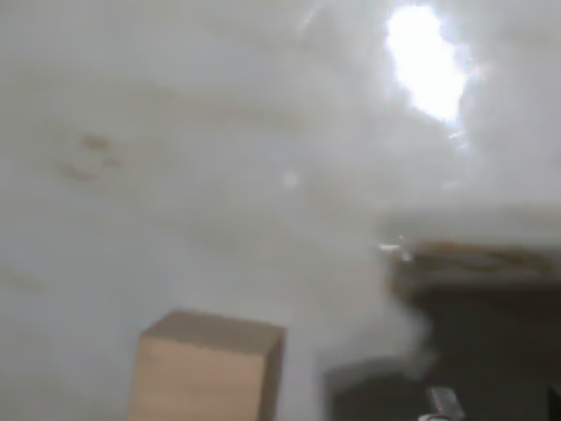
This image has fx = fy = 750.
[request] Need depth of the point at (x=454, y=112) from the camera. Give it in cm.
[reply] 31.9 cm
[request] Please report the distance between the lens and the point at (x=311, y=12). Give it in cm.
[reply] 32.8 cm
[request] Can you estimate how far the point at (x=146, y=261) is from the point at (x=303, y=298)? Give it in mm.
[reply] 72 mm
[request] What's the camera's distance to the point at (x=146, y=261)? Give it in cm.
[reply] 34.7 cm
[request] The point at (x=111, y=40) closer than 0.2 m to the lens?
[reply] no
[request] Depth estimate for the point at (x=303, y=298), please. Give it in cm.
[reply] 33.6 cm
